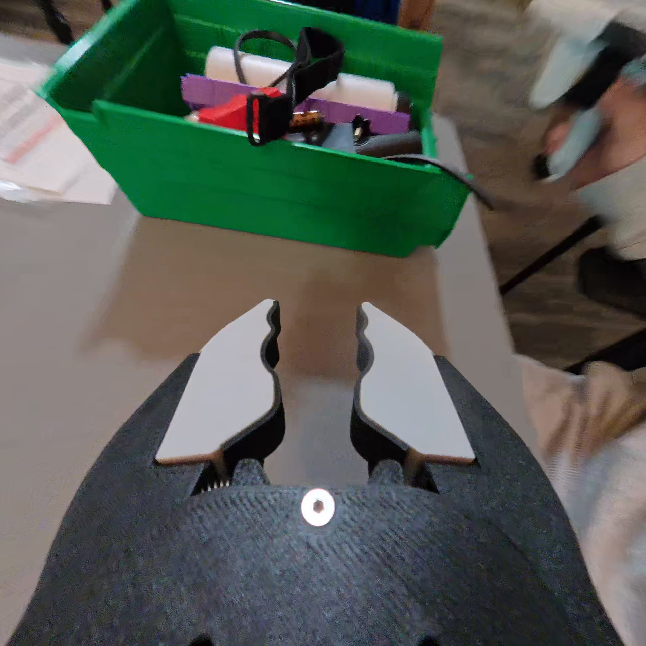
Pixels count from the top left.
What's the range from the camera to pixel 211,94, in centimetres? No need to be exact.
about 23 centimetres
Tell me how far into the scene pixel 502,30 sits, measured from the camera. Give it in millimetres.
about 2632 millimetres
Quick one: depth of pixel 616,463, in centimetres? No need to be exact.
about 24 centimetres
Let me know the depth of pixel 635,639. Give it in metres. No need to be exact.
about 0.17 metres
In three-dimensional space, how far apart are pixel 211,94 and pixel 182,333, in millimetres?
about 201 millimetres
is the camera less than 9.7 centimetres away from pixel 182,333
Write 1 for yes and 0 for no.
0
